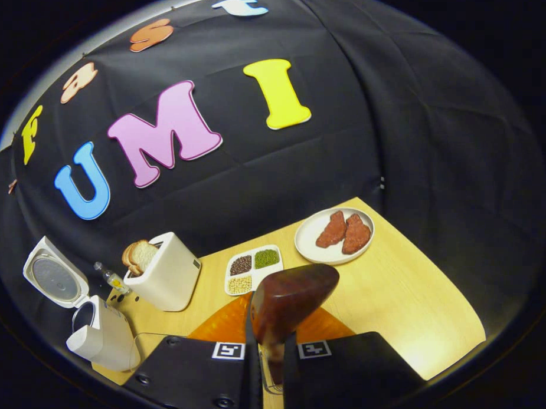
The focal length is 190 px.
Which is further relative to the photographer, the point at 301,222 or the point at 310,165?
the point at 310,165

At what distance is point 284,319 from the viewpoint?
6.3 cm

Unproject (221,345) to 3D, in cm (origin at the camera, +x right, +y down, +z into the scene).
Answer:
(-2.4, 7.4, 6.1)

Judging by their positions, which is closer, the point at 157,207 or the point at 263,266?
the point at 263,266

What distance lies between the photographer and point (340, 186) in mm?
698

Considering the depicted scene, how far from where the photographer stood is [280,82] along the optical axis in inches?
19.86

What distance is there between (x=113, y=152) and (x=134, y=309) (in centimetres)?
64.1

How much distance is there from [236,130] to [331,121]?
334mm

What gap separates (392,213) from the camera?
2.502ft

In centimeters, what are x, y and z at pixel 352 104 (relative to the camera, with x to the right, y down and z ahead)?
(30.4, -43.7, 57.6)

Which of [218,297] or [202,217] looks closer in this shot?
[218,297]

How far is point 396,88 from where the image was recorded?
0.44 meters

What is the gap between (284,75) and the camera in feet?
1.62

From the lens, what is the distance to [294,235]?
1.683 feet

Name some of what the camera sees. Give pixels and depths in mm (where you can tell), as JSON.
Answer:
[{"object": "wooden spoon", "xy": [291, 298], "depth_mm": 59}, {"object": "wooden table", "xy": [409, 298], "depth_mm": 215}, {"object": "small bottle", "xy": [113, 279]}]

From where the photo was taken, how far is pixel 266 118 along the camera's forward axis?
1.789 feet

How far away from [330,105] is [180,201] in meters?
0.65

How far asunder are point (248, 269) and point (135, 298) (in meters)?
0.51
